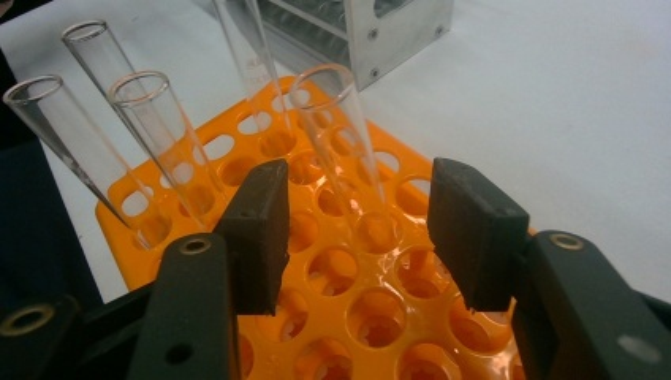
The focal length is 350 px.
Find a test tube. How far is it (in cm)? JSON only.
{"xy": [40, 100], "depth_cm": 9.7}
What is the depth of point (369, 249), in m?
0.128
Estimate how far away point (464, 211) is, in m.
0.081
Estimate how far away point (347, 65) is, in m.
0.245
